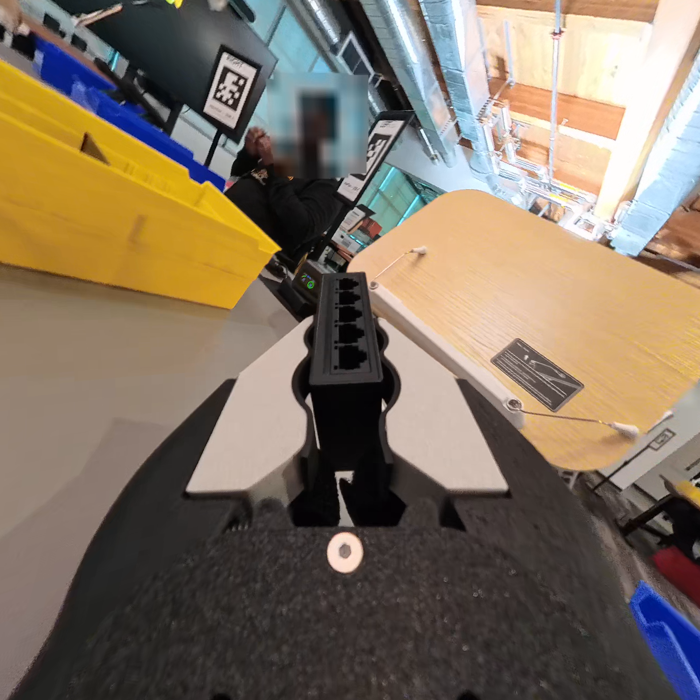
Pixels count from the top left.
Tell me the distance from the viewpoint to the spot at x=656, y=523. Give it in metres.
3.817
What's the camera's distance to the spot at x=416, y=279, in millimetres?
360
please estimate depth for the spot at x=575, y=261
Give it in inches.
12.8
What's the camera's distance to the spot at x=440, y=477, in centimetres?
6.5
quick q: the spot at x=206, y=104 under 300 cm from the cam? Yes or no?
yes
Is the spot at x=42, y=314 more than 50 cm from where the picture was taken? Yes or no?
no
